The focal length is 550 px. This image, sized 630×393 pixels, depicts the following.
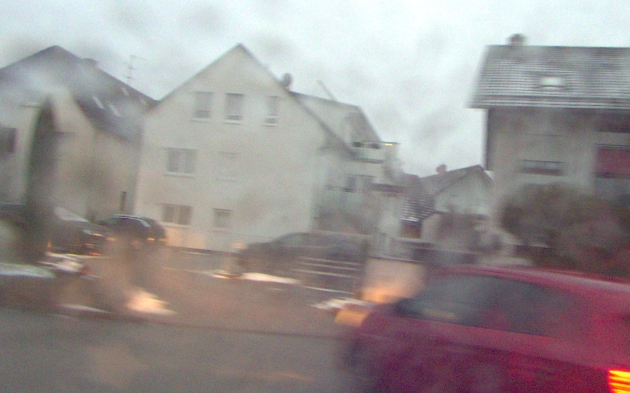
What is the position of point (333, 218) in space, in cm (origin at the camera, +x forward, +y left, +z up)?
(3030, -106, -117)

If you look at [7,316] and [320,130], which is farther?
[320,130]

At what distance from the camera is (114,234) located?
21624 mm

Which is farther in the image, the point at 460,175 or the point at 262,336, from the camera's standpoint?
the point at 460,175

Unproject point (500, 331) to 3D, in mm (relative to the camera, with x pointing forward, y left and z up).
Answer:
(3667, -1288, -896)

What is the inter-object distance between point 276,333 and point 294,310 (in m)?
2.17

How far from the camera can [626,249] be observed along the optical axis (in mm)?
13281

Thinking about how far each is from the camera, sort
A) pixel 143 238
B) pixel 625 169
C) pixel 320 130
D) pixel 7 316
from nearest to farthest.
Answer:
pixel 7 316 → pixel 625 169 → pixel 143 238 → pixel 320 130

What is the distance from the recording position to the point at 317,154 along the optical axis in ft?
93.9

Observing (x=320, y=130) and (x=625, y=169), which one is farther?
(x=320, y=130)

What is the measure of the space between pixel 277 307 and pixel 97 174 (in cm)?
2454

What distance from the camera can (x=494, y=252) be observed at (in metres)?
18.4

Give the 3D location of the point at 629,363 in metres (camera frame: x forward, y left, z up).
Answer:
(2.86, -1.76, -0.90)

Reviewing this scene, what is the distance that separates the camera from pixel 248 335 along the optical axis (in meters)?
8.69

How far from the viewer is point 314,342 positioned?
901 centimetres

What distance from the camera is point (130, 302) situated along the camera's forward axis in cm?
941

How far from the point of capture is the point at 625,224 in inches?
537

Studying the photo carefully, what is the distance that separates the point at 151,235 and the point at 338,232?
1019cm

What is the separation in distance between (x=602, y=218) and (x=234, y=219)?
19.8m

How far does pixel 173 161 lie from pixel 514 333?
28.9 meters

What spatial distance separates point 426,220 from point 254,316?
40028mm

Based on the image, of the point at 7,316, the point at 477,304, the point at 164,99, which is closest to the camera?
the point at 477,304

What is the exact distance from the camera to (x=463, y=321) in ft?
13.6
